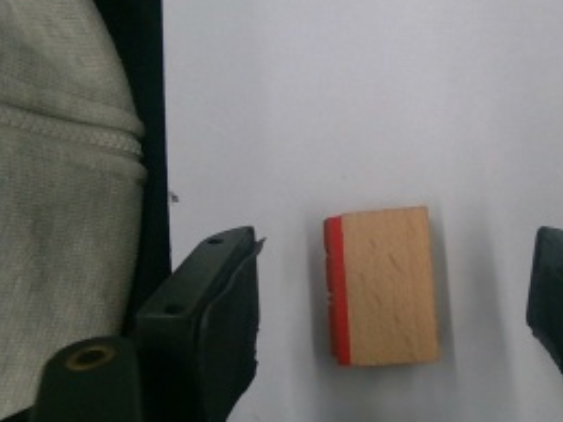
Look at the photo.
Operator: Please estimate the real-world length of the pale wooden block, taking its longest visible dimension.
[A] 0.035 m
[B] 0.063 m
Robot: A
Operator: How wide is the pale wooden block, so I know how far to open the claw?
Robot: 0.024 m.
